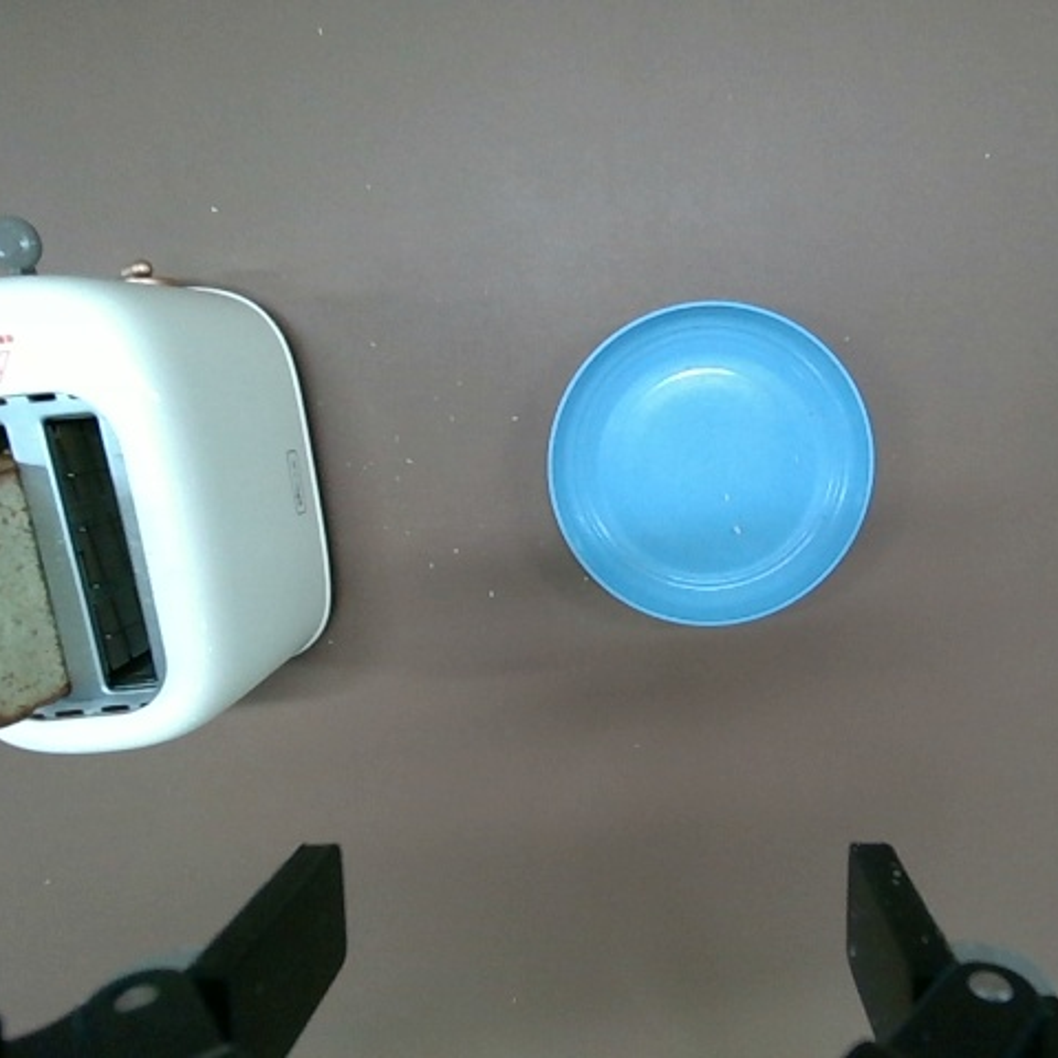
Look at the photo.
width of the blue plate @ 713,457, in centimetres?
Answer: about 19.8 centimetres
